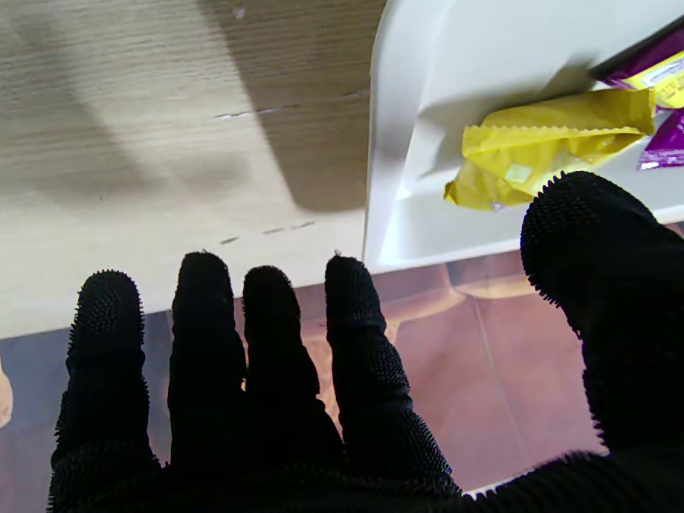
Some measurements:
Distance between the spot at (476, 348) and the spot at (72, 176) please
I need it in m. 0.671
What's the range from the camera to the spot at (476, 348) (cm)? 70.4
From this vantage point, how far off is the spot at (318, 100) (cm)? 14.0
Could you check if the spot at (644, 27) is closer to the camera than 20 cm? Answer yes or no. yes
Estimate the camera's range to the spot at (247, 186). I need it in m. 0.192
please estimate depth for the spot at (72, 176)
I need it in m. 0.151
